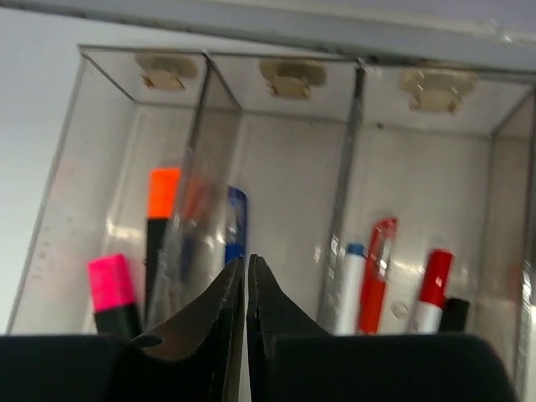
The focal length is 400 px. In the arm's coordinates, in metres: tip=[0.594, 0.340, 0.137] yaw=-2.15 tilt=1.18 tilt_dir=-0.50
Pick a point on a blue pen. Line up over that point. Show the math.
Blue pen: pixel (237, 218)
Where the gripper would land: (284, 291)
Gap right in the picture ≈ -0.026 m
Gap up in the picture ≈ 0.045 m
Picture right, in the arm's axes = (cos(yaw), sin(yaw)) = (cos(-2.15), sin(-2.15)) = (-0.547, -0.837)
Picture up, in the arm's axes = (-sin(yaw), cos(yaw)) = (0.837, -0.547)
Move = gap right × picture right + gap up × picture up = -0.026 × (-0.547, -0.837) + 0.045 × (0.837, -0.547) = (0.052, -0.003) m
Goal = tip + move = (0.594, 0.340) + (0.052, -0.003) = (0.646, 0.337) m
Distance to move = √(0.052² + (-0.003)²) = 0.052 m
Lined up before moving (within 0.02 m)? 0.052 ≥ 0.02, so no
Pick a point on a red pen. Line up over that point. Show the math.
Red pen: pixel (379, 271)
Where the gripper would land: (284, 291)
Gap right in the picture ≈ 0.056 m
Gap up in the picture ≈ 0.009 m
Picture right, in the arm's axes = (cos(yaw), sin(yaw)) = (cos(-2.15), sin(-2.15)) = (-0.547, -0.837)
Picture up, in the arm's axes = (-sin(yaw), cos(yaw)) = (0.837, -0.547)
Move = gap right × picture right + gap up × picture up = 0.056 × (-0.547, -0.837) + 0.009 × (0.837, -0.547) = (-0.023, -0.052) m
Goal = tip + move = (0.594, 0.340) + (-0.023, -0.052) = (0.571, 0.288) m
Distance to move = √((-0.023)² + (-0.052)²) = 0.057 m
Lined up before moving (within 0.02 m)? 0.057 ≥ 0.02, so no
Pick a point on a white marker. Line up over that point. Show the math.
White marker: pixel (350, 289)
Where the gripper would land: (284, 291)
Gap right in the picture ≈ 0.039 m
Gap up in the picture ≈ -0.001 m
Picture right, in the arm's axes = (cos(yaw), sin(yaw)) = (cos(-2.15), sin(-2.15)) = (-0.547, -0.837)
Picture up, in the arm's axes = (-sin(yaw), cos(yaw)) = (0.837, -0.547)
Move = gap right × picture right + gap up × picture up = 0.039 × (-0.547, -0.837) + (-0.001) × (0.837, -0.547) = (-0.022, -0.032) m
Goal = tip + move = (0.594, 0.340) + (-0.022, -0.032) = (0.572, 0.308) m
Distance to move = √((-0.022)² + (-0.032)²) = 0.039 m
Lined up before moving (within 0.02 m)? 0.039 ≥ 0.02, so no
